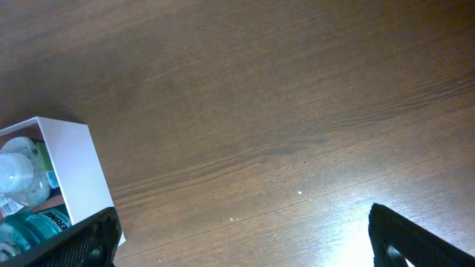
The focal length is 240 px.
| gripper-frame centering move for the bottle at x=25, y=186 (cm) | left by 22.8, down by 8.9 |
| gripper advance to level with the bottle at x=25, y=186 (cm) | 13.7 |
